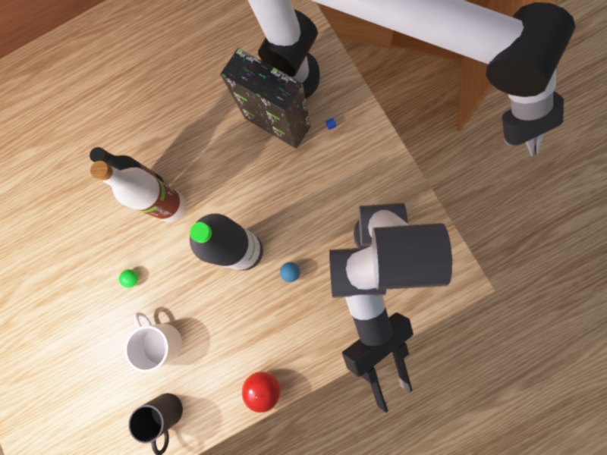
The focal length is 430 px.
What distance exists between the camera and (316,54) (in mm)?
1030

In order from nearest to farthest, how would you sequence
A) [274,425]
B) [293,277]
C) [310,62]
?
1. [293,277]
2. [310,62]
3. [274,425]

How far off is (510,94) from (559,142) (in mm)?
1214

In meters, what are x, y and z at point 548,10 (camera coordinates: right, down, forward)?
(0.344, -0.304, 0.601)

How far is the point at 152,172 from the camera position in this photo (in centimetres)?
96.5

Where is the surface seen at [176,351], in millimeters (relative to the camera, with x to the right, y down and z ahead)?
(-274, 267, 925)

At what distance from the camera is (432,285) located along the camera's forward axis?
0.495 m

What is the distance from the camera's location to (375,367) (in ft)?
5.285

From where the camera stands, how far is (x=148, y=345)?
3.136 ft

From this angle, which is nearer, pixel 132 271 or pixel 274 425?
pixel 132 271

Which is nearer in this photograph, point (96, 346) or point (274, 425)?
point (96, 346)

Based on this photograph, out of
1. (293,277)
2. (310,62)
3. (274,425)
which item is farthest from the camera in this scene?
(274,425)

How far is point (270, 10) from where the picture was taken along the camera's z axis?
744 millimetres

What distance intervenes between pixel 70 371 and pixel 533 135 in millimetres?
1064

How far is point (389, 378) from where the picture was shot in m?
1.600

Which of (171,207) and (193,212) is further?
(193,212)

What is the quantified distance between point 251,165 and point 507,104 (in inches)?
48.52

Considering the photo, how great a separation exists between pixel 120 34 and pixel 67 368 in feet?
2.684

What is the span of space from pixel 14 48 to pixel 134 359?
856mm

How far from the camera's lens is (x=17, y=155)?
3.479 feet

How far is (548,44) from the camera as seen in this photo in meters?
0.596

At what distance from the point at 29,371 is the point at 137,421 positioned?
31.4cm

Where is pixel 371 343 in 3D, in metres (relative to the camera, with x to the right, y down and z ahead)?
(0.109, 0.185, 0.686)
